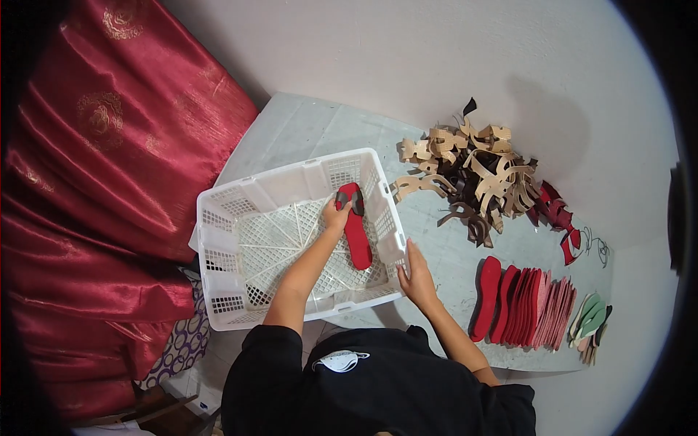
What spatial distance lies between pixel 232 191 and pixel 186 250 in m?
0.359

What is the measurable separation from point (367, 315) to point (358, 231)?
228 millimetres

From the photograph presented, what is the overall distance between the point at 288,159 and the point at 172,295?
68.3cm

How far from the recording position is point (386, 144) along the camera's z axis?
27.42 inches

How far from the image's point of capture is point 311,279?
420mm

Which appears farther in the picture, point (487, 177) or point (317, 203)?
point (317, 203)

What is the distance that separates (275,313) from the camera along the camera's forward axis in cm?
31.5

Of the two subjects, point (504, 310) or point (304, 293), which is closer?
point (304, 293)

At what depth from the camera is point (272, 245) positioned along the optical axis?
61.9 cm

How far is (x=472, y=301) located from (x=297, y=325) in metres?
0.527

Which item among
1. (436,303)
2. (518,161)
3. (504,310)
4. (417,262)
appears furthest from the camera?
(518,161)

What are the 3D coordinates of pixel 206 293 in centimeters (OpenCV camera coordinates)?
(-31.6, 17.3, 43.0)

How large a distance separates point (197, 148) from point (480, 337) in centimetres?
110.8

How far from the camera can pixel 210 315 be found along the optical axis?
41.8 cm

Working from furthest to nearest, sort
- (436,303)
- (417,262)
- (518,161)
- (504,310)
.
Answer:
(518,161) → (504,310) → (417,262) → (436,303)

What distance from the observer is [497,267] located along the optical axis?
545 millimetres

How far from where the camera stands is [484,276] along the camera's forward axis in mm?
546

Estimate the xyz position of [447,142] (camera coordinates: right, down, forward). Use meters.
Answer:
(0.305, -0.224, 0.575)

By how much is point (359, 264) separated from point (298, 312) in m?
0.271

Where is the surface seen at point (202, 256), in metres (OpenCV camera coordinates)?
(-0.339, 0.091, 0.460)

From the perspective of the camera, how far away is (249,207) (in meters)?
0.622

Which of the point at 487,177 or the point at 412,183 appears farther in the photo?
the point at 412,183

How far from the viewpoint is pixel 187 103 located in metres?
0.539
